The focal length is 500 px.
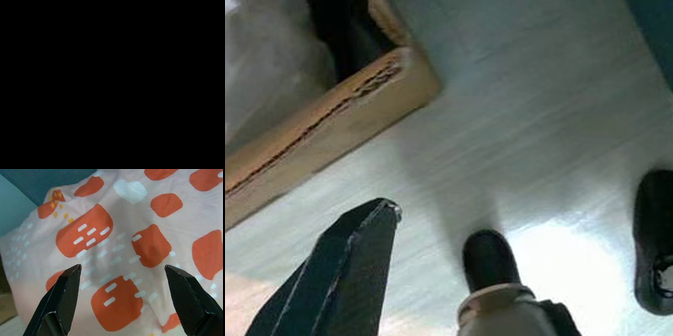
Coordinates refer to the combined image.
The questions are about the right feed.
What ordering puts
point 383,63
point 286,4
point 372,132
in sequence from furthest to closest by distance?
1. point 372,132
2. point 286,4
3. point 383,63

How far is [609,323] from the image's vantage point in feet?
2.162

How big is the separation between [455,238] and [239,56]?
41.1 cm

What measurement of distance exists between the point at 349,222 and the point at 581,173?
1.954 ft

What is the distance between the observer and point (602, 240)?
659 millimetres

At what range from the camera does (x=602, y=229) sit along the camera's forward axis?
65.8cm

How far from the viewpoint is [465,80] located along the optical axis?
0.660 meters

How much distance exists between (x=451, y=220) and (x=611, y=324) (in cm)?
26.1

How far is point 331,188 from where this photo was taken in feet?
2.223

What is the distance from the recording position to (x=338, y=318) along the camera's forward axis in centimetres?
7.8

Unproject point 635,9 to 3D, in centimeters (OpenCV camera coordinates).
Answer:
(24.4, -20.9, 62.2)

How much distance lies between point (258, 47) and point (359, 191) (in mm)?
355

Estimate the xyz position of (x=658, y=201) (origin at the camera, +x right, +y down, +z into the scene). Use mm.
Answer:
(277, 44, 626)

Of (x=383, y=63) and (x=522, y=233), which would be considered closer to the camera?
(x=383, y=63)

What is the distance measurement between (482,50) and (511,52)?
0.124ft

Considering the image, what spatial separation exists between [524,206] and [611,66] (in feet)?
0.732

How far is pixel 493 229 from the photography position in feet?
2.183

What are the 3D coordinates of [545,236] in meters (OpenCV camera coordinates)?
(0.131, 0.093, 0.662)

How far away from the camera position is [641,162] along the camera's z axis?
652 millimetres

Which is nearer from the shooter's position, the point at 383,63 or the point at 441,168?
the point at 383,63

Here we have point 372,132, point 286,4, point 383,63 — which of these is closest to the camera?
point 383,63

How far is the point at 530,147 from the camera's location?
659 mm
